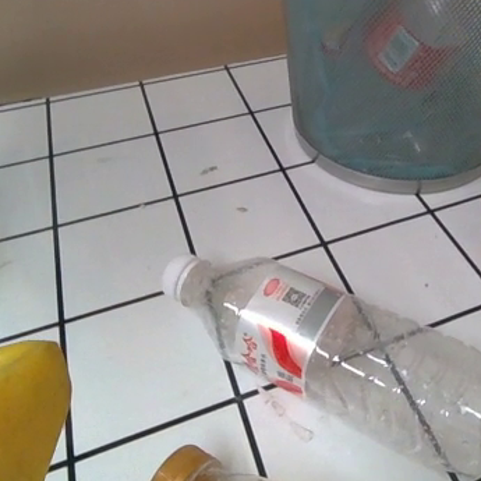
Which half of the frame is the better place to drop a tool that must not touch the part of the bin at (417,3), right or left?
left

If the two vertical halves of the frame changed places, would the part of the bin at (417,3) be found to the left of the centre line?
yes

